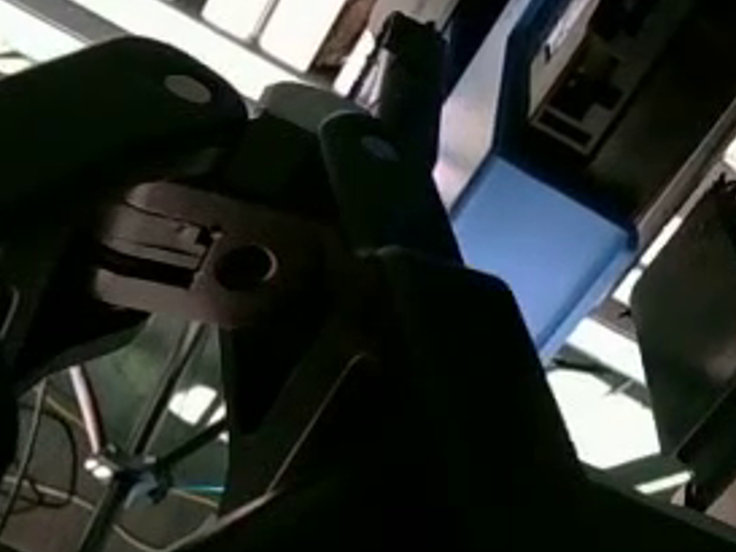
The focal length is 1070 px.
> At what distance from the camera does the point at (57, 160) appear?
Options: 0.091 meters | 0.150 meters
0.091 meters
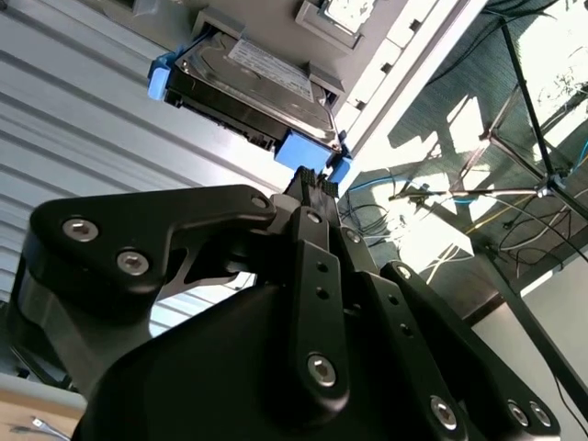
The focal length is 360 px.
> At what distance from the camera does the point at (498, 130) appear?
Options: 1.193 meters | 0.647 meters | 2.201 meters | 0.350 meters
1.193 meters
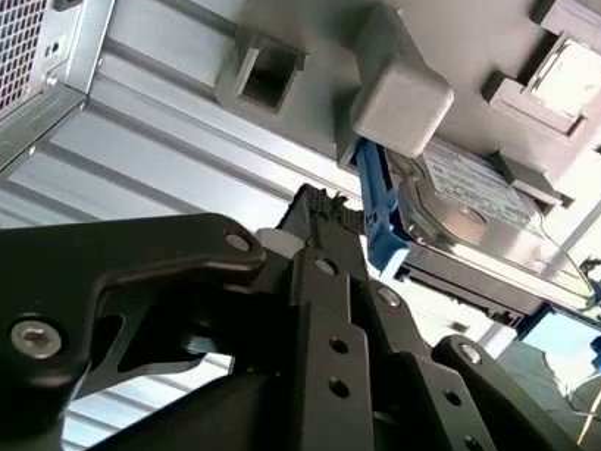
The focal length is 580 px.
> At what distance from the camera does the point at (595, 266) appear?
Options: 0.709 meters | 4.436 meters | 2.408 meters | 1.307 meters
1.307 meters
